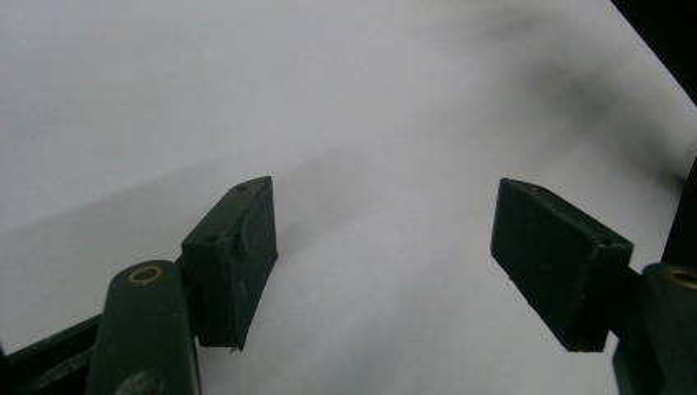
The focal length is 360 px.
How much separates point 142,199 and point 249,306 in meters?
0.067

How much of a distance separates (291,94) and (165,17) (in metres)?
0.061

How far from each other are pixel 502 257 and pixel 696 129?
1.554 ft

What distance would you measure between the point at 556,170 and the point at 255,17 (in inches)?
8.39

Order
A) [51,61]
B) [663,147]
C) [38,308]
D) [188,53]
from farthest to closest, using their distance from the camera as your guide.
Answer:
[663,147] → [188,53] → [51,61] → [38,308]

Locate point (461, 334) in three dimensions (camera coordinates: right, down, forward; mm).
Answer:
(51, 61, 157)

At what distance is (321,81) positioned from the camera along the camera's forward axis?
176 mm

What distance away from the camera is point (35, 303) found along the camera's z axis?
98 millimetres

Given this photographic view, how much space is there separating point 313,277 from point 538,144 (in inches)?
7.65

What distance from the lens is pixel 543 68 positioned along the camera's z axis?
0.292 meters

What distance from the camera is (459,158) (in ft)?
0.662

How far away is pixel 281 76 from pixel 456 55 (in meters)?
0.135

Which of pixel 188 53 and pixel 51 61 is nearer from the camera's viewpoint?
pixel 51 61

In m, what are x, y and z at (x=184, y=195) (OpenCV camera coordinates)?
(-0.058, -0.001, 0.127)

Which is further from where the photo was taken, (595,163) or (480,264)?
(595,163)

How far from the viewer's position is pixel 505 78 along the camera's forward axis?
0.848 ft

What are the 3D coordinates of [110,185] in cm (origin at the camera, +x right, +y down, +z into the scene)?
(-7.8, -0.4, 11.7)

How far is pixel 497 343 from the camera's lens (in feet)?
0.540

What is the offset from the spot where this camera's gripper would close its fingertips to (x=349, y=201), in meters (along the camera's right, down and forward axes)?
(-0.010, -0.004, 0.045)

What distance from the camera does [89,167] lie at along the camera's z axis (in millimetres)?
117

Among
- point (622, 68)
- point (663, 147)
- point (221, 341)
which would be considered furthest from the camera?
point (622, 68)

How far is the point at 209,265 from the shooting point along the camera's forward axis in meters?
0.068

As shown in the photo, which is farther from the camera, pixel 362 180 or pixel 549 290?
pixel 362 180

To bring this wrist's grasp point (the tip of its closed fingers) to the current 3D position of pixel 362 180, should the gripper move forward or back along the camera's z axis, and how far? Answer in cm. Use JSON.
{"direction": "forward", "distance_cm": 5.3}

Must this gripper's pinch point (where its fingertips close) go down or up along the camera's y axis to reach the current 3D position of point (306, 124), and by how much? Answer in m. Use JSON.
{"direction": "up", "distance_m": 0.040}

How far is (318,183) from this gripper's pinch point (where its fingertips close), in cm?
4.9

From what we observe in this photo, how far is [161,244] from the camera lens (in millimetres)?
118
